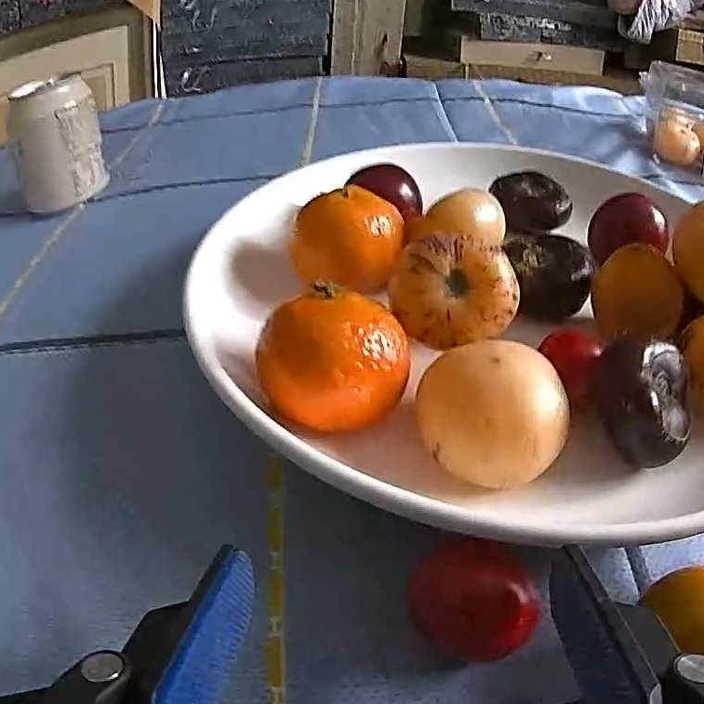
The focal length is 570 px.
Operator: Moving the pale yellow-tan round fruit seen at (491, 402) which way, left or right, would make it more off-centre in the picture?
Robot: Right.
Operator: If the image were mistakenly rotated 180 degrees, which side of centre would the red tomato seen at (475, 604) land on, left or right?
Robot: Left.
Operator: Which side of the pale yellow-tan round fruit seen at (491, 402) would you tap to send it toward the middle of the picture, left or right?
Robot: Right.
